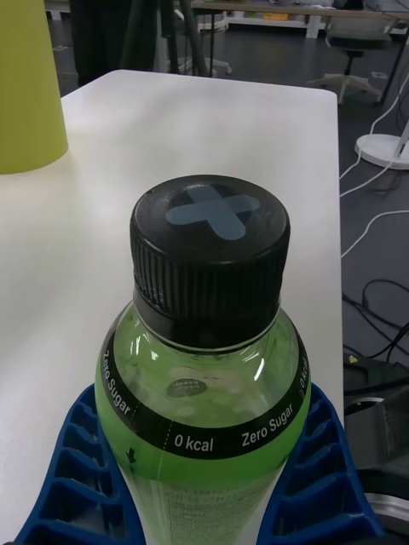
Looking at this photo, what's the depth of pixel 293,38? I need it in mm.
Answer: 5172 mm
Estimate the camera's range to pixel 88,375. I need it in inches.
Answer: 10.4 in
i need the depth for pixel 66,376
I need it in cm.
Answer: 26.3 cm
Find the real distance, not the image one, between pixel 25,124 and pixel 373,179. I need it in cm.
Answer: 203.1 cm
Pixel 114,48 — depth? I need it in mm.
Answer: 1591 mm
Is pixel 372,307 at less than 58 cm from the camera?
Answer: No
